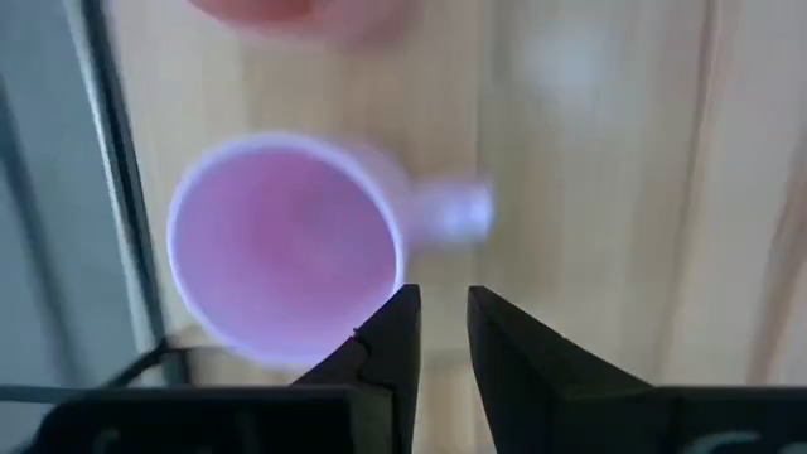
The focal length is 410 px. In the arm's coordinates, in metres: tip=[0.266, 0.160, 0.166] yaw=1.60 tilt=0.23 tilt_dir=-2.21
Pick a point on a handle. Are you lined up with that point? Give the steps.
Handle: pixel (449, 211)
Going straight down, the gripper lands at: (467, 215)
Error right in the picture ≈ -0.011 m
Error up in the picture ≈ 0.002 m
Picture right, in the arm's axes = (cos(yaw), sin(yaw)) = (cos(1.60), sin(1.60)) = (-0.029, 1.000)
Picture up, in the arm's axes = (-sin(yaw), cos(yaw)) = (-1.000, -0.029)
Move = error right · picture right + error up · picture up = -0.011 · (-0.029, 1.000) + 0.002 · (-1.000, -0.029) = (-0.002, -0.011) m
Goal = tip + move = (0.266, 0.160) + (-0.002, -0.011) = (0.264, 0.149) m
Length of the move = √((-0.002)² + (-0.011)²) = 0.011 m
Lined up (within 0.02 m)? 0.011 < 0.02, so yes
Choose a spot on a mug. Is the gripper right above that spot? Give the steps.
Mug: pixel (284, 246)
Going straight down, the gripper lands at: (467, 215)
Error right in the picture ≈ -0.113 m
Error up in the picture ≈ -0.020 m
Picture right, in the arm's axes = (cos(yaw), sin(yaw)) = (cos(1.60), sin(1.60)) = (-0.029, 1.000)
Picture up, in the arm's axes = (-sin(yaw), cos(yaw)) = (-1.000, -0.029)
Move = error right · picture right + error up · picture up = -0.113 · (-0.029, 1.000) + (-0.020) · (-1.000, -0.029) = (0.023, -0.112) m
Goal = tip + move = (0.266, 0.160) + (0.023, -0.112) = (0.289, 0.048) m
Length of the move = √(0.023² + (-0.112)²) = 0.114 m
Lined up (within 0.02 m)? 0.114 ≥ 0.02, so no
